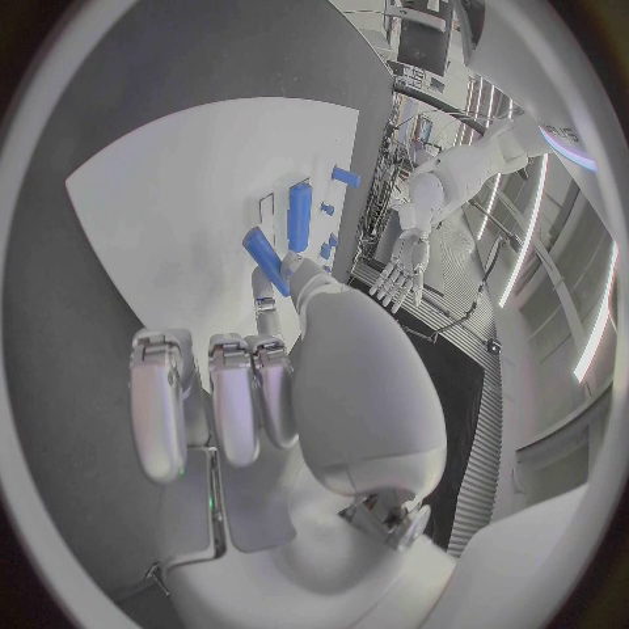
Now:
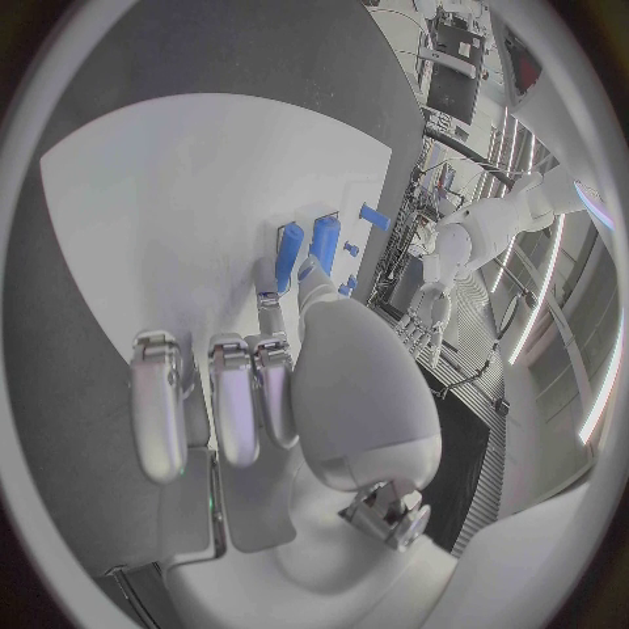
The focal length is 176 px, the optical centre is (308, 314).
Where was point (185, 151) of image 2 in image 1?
[180, 153]
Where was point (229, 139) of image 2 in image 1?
[213, 136]
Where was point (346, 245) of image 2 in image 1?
[322, 206]
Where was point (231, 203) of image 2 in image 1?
[219, 187]
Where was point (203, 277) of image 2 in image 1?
[203, 251]
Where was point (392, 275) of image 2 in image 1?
[375, 231]
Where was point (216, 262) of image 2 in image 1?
[213, 237]
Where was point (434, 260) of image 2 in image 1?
[409, 208]
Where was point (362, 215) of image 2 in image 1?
[334, 177]
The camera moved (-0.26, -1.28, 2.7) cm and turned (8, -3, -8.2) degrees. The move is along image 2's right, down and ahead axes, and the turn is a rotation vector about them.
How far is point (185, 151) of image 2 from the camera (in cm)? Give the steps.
Same point in image 1: (180, 153)
Lens distortion: too large to triangulate
Depth ~ 5.6 cm
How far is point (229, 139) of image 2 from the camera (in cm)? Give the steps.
Same point in image 1: (213, 136)
Lens distortion: too large to triangulate
Depth ~ 6.9 cm
